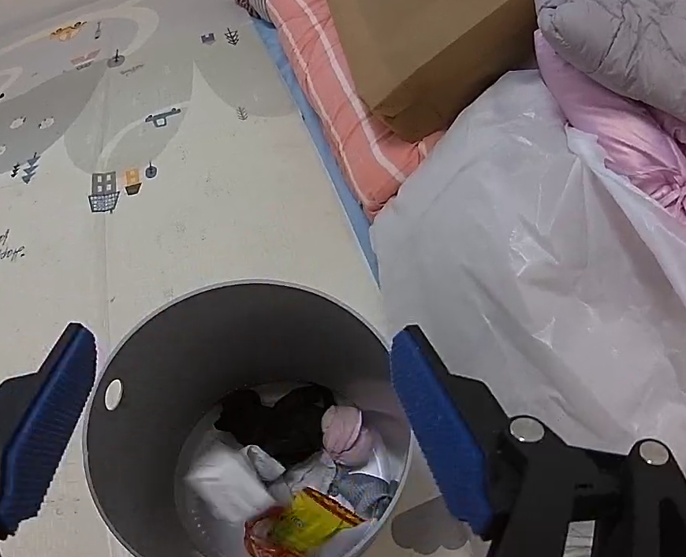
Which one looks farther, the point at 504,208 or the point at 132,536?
the point at 504,208

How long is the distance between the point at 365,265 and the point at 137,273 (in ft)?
1.113

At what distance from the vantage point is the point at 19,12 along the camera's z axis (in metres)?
1.176

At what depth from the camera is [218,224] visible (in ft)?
2.410

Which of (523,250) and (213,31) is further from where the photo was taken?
(213,31)

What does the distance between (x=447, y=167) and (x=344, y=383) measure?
24.2cm

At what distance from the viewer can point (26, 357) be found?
0.605m

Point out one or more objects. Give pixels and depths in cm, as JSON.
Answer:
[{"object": "yellow snack bag", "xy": [311, 520], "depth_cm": 43.8}]

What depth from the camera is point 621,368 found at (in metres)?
0.324

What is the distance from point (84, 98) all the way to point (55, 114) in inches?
3.11

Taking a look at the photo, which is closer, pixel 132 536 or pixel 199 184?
pixel 132 536

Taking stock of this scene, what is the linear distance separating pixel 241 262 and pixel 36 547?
0.503 m

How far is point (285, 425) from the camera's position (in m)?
0.523

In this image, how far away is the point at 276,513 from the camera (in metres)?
0.467

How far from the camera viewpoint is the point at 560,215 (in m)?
0.354

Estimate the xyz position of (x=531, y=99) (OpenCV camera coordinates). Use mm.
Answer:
(195, -168, 436)

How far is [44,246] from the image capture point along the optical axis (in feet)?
2.328

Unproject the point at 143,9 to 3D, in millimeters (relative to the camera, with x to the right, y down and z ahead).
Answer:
(-571, -797, 1186)
